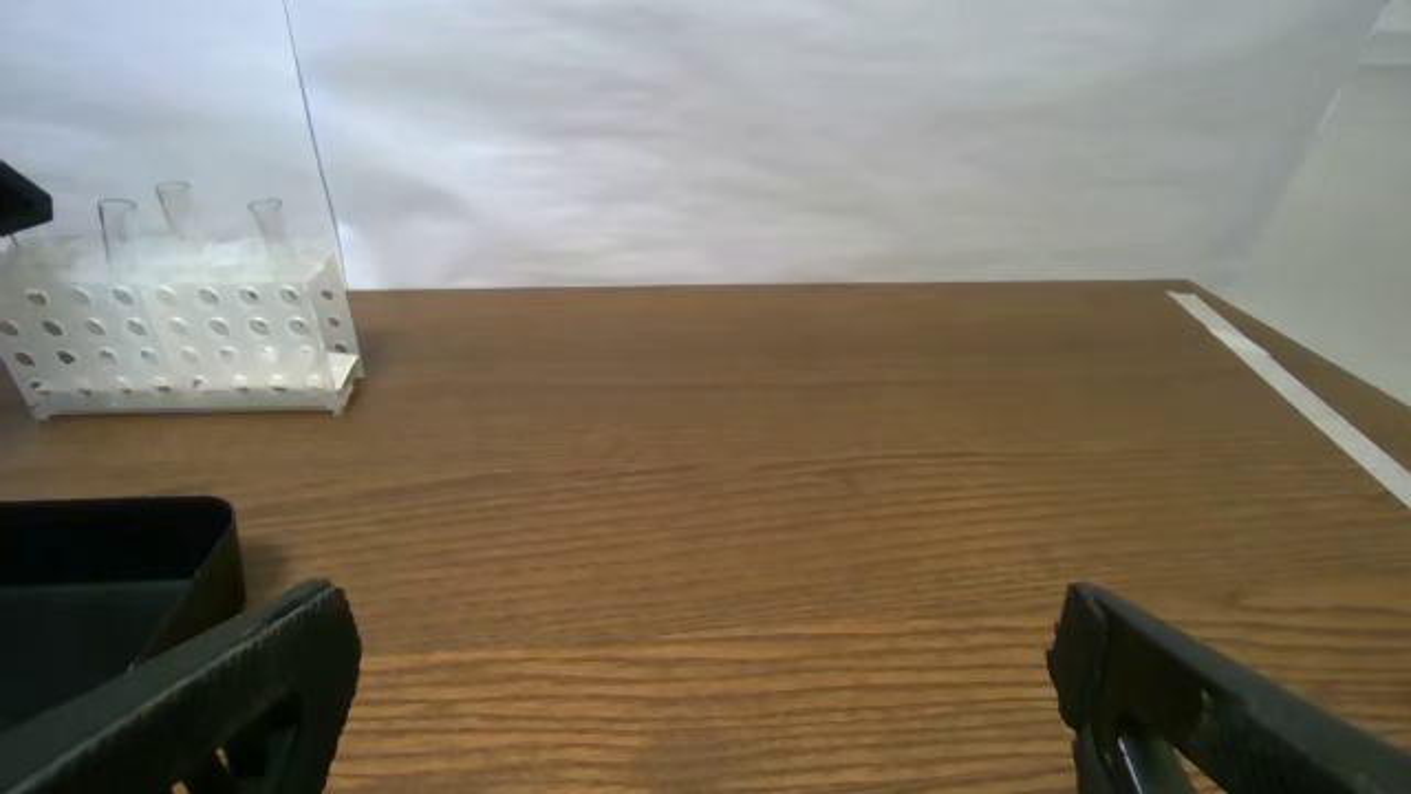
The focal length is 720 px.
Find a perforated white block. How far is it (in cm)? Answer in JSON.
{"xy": [203, 329], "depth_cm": 40.2}
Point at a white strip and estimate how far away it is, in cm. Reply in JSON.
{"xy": [1306, 400], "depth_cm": 50.6}
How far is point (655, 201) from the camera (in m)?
0.593
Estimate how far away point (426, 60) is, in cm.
51.6
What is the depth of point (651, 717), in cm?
27.6
